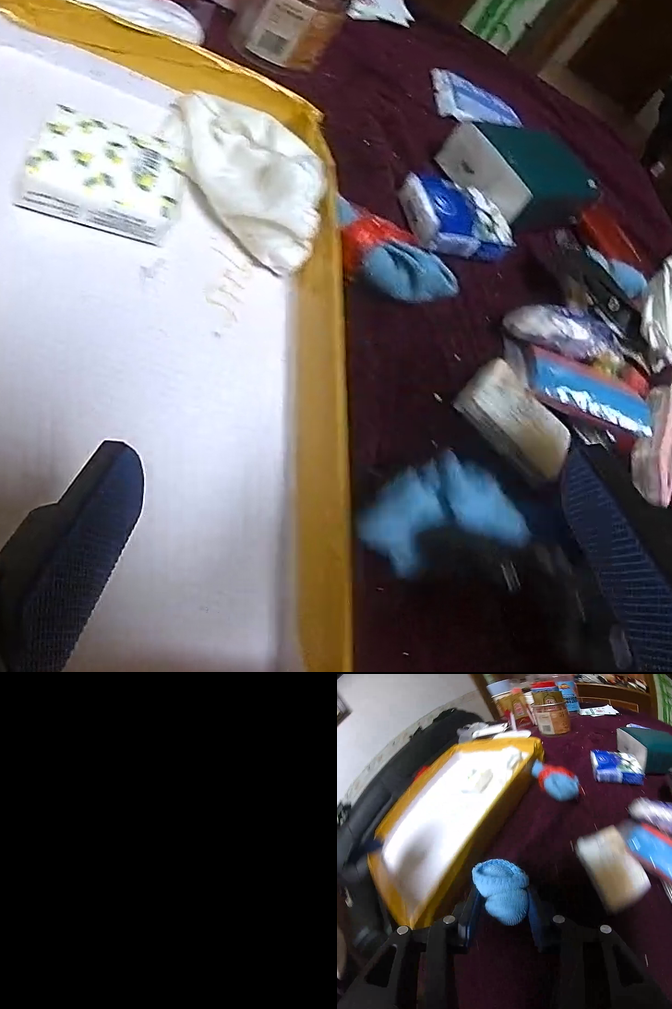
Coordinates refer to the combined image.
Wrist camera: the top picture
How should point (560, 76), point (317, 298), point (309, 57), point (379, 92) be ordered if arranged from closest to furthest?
point (317, 298) → point (309, 57) → point (379, 92) → point (560, 76)

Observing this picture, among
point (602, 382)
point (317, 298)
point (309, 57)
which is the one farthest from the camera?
point (309, 57)

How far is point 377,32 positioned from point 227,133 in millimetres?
371

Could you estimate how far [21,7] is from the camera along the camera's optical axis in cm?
24.7

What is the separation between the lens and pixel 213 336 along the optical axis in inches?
9.55

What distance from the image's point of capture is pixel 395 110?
0.464 metres

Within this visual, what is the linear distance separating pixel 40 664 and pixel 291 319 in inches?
8.30

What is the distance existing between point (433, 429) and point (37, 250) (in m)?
0.206

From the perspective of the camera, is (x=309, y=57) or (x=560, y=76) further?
(x=560, y=76)

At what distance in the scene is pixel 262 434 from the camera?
229mm

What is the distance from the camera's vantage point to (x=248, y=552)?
197mm

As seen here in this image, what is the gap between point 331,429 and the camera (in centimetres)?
20.5

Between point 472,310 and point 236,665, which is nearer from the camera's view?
point 236,665

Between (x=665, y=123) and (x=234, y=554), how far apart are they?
3679 mm

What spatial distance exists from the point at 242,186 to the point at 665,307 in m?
0.324

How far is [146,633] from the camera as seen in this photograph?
16.2 cm

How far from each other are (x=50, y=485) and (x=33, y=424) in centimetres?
2.3

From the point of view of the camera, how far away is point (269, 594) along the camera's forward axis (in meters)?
0.192

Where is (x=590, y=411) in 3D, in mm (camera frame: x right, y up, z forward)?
(145, -45, 301)

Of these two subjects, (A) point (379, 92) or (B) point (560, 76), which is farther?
(B) point (560, 76)

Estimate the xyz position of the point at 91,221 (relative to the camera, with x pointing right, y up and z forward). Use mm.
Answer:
(-109, 49, 233)

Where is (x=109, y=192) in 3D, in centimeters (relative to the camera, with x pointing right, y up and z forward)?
(-9.8, 6.0, 22.3)

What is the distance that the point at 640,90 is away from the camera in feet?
13.657
